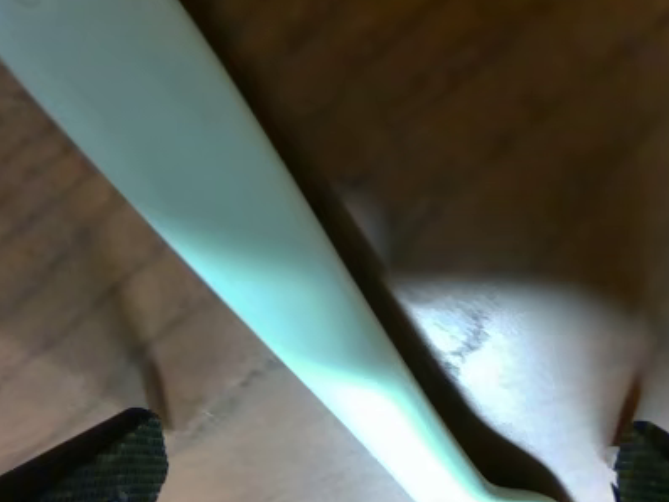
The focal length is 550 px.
So is the white plastic utensil left of the fingers, or right of them?
left
In the tool frame, what's the up-or-down component of the offset to the white plastic utensil from the tool axis, in centimeters? Digits only. Positive means up.
6.9
At what distance from the camera does the white plastic utensil appear, in centimeters? Digits only.
6.4
